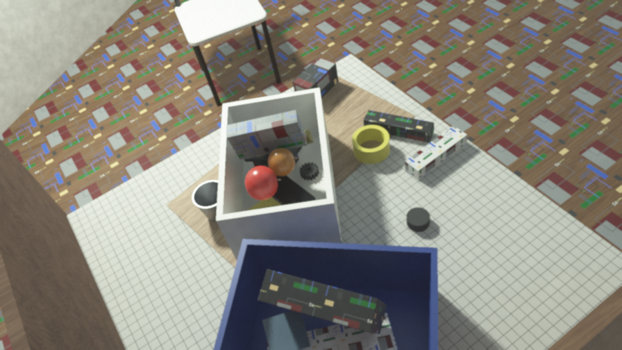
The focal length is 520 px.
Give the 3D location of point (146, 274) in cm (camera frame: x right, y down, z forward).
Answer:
(-40.4, 24.5, 128.6)

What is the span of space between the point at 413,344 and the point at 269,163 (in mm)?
514

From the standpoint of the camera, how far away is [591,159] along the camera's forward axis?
2.418m

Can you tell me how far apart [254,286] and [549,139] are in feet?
6.330

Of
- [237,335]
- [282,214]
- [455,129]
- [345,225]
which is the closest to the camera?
[237,335]

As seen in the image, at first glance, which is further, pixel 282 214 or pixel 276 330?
pixel 282 214

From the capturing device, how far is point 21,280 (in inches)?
30.84

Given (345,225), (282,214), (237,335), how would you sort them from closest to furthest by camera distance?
(237,335)
(282,214)
(345,225)

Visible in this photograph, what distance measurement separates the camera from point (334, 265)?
1.108 m

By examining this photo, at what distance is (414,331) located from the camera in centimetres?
108.9

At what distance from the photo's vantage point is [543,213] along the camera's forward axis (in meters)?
1.224

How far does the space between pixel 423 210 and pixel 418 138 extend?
9.78 inches

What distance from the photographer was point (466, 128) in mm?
2659

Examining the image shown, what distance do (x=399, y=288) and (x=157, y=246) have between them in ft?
2.040

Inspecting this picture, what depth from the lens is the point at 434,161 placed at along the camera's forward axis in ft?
4.381

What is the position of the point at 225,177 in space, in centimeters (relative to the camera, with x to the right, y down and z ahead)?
(-20.1, 0.6, 122.7)

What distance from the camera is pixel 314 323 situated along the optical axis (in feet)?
3.720

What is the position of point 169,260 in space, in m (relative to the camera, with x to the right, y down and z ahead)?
(-0.354, 0.212, 1.303)

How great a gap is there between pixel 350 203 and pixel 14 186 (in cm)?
75.8

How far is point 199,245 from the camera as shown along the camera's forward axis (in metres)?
1.317

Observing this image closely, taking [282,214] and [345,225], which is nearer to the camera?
[282,214]

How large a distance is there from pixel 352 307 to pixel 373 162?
564 mm
